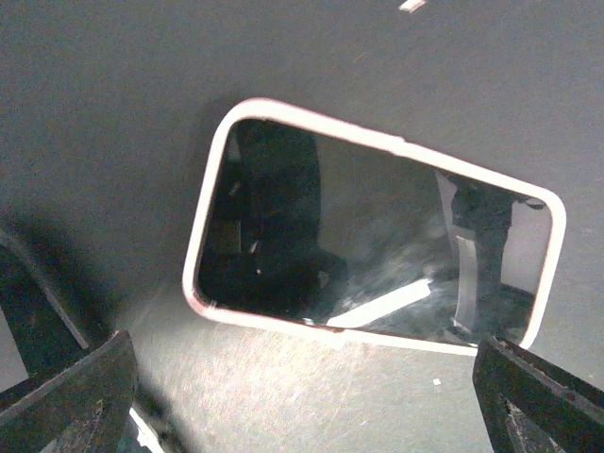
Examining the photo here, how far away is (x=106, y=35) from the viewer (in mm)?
116

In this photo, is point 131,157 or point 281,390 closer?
point 131,157

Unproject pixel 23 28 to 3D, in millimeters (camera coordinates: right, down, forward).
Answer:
(-84, -60, 110)

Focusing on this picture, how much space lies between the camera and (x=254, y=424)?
142 millimetres

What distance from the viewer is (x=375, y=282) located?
149mm

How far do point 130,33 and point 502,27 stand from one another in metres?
0.144

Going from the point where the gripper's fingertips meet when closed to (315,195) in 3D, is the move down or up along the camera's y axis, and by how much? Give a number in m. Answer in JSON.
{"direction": "up", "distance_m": 0.046}

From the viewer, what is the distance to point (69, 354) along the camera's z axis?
0.365 ft

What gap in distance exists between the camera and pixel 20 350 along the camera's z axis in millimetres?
109

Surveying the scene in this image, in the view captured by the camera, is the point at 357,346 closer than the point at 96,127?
No

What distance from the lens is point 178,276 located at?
0.129 m

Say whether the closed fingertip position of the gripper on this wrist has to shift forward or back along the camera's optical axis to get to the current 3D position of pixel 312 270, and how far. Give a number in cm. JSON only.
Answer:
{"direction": "forward", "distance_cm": 4.6}

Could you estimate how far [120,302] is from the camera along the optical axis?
125mm

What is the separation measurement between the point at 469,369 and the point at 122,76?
7.12 inches

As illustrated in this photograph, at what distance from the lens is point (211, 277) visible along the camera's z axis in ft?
0.431

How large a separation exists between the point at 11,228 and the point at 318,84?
110 mm

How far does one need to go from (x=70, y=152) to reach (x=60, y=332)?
5.6cm

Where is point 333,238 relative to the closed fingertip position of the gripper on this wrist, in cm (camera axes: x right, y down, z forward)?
(1.1, -3.0, 4.7)

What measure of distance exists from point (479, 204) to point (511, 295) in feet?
0.153

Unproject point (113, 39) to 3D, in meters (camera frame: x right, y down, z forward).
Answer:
(-0.060, -0.060, 0.116)

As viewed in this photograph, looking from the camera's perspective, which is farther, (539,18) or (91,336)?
(539,18)

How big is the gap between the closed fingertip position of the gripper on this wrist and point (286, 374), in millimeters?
53

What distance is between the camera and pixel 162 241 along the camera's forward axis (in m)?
0.127

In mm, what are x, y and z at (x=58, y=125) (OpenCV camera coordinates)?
(-77, -32, 115)

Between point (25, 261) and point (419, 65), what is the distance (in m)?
0.152
